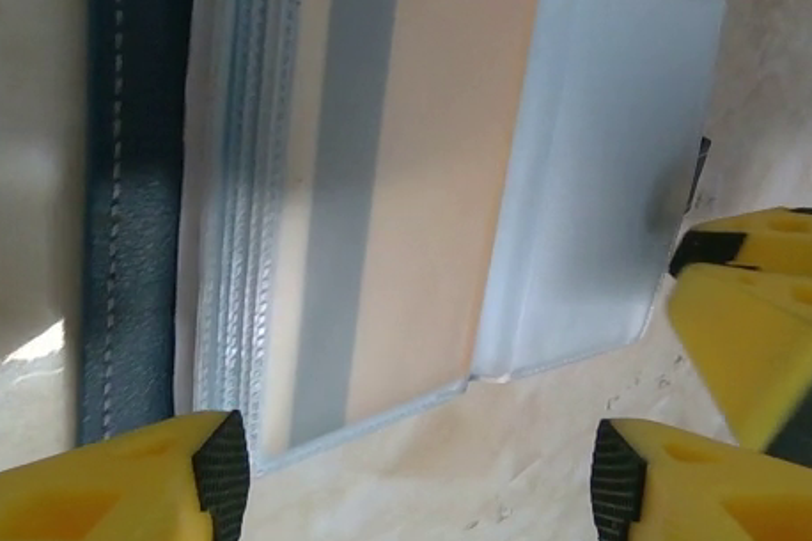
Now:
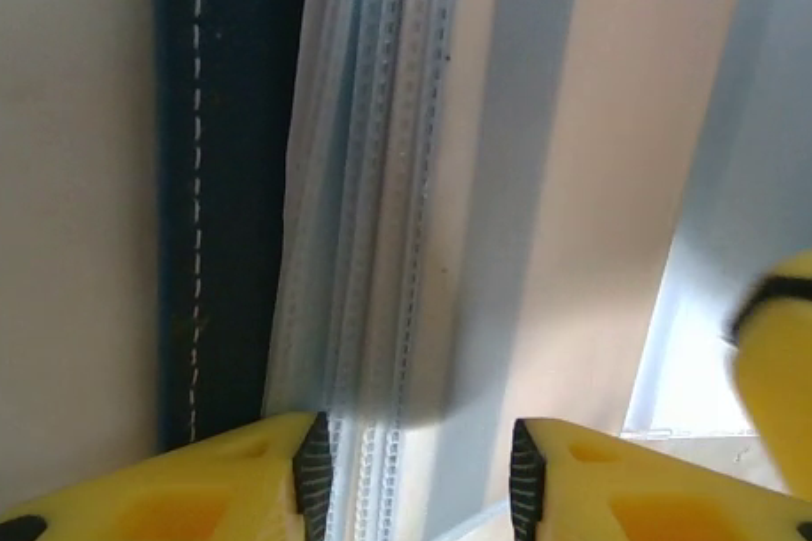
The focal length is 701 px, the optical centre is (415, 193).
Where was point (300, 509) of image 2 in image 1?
on the gripper
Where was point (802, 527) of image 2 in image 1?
on the gripper
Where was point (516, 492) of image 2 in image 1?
on the gripper
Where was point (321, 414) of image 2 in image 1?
on the gripper
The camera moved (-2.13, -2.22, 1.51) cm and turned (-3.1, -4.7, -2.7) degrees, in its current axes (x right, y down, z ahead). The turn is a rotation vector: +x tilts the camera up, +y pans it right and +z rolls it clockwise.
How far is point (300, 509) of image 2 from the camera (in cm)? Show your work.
Match in image 1: it moves with the camera, so can't triangulate
Depth by eye ≈ 7.7 cm
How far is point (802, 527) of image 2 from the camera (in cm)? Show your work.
Match in image 1: it moves with the camera, so can't triangulate
Depth by eye ≈ 6.2 cm
